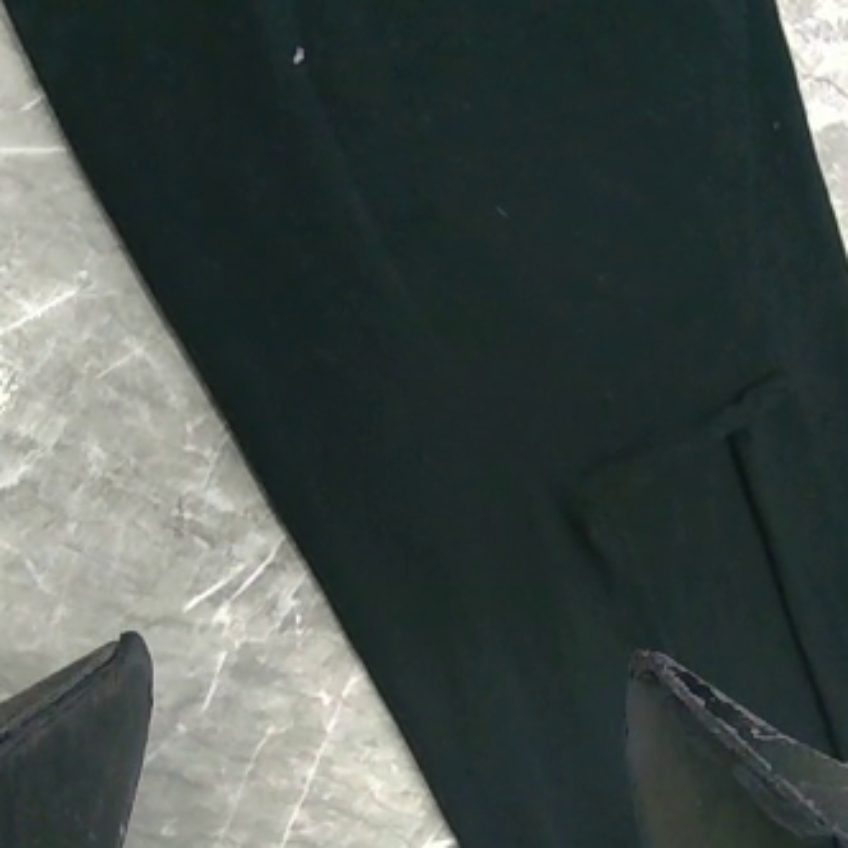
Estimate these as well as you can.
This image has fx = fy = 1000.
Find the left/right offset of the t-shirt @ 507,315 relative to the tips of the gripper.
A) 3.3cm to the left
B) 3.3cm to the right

B

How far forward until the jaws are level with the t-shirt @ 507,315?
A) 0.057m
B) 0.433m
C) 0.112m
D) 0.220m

D

